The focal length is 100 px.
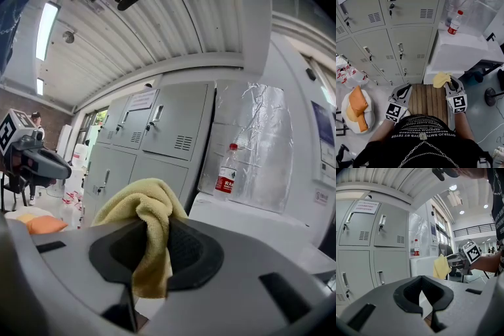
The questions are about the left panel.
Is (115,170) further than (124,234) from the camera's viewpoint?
Yes

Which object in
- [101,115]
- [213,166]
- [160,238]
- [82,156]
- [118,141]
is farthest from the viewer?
[101,115]

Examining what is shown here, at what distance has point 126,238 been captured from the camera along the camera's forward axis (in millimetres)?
62

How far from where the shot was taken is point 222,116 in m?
0.443

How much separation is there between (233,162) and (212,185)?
139 mm

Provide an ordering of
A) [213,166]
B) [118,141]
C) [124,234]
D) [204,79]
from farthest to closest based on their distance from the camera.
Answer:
1. [204,79]
2. [118,141]
3. [213,166]
4. [124,234]

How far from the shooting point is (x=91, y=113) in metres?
2.757

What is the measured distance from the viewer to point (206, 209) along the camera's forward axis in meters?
0.299

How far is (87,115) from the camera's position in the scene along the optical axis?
9.669ft

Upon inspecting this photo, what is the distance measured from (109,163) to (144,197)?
65.0 cm

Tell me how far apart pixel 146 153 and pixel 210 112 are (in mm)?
364

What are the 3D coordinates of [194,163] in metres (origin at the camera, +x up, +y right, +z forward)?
(0.020, 0.110, 0.397)

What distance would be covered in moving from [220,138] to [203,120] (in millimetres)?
122

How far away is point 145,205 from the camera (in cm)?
9.1

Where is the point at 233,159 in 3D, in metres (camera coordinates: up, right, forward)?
(0.032, 0.260, 0.357)

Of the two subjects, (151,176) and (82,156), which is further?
(82,156)

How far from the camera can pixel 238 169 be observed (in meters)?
0.391

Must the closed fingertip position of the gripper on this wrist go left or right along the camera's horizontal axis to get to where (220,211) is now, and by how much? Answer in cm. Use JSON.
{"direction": "right", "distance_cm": 18.1}

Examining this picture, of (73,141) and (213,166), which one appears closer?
(213,166)

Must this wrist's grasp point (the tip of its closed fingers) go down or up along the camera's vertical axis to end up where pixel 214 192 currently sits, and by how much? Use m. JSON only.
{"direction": "down", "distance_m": 0.048}

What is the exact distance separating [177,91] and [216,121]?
0.881ft

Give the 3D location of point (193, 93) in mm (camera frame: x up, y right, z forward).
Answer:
(385, 140, 436)

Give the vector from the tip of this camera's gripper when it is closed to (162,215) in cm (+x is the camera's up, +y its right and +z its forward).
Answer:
(0.5, 1.1, -1.3)

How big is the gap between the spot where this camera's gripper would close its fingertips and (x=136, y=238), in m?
0.034

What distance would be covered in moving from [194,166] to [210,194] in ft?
0.491

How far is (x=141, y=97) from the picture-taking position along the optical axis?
1.951 feet

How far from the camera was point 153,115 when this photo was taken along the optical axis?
20.51 inches
